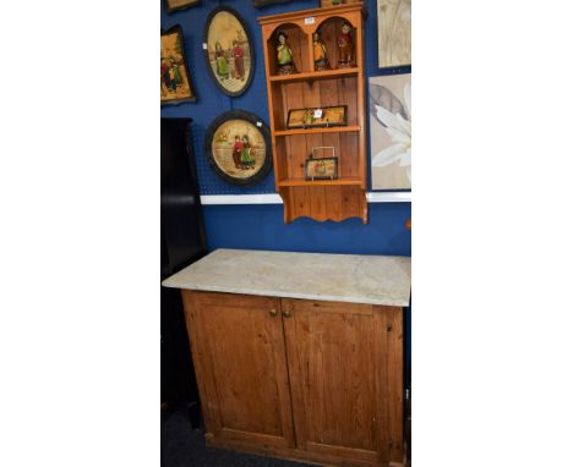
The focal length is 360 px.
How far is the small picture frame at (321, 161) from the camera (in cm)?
197.7
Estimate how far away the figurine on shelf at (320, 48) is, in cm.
179.5
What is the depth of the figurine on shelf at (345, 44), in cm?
176.9
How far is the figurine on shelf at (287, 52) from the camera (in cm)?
185.1
